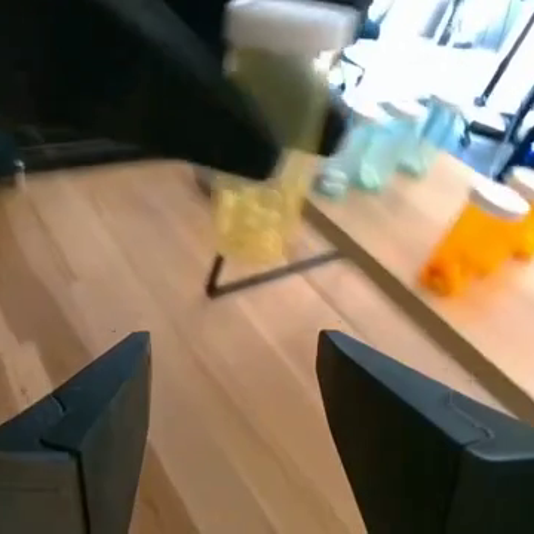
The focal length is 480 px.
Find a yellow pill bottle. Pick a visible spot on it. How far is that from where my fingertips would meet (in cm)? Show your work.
Where the fingertips would meet: pixel (243, 348), depth ≈ 10.9 cm
Yellow pill bottle: pixel (472, 252), depth ≈ 25.1 cm
Forward = object depth − fingertip depth = 25.1 − 10.9 = 14.2 cm
Right of the fingertips ≈ 13.4 cm
Down from the fingertips ≈ -2.6 cm
Distance = √(forward² + right² + down²) = √(14.2² + 13.4² + (-2.6)²) = 19.7 cm
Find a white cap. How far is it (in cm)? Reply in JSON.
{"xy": [531, 183], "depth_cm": 25.4}
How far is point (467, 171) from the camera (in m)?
0.40
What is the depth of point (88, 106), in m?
0.12
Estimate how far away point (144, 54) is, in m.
0.10
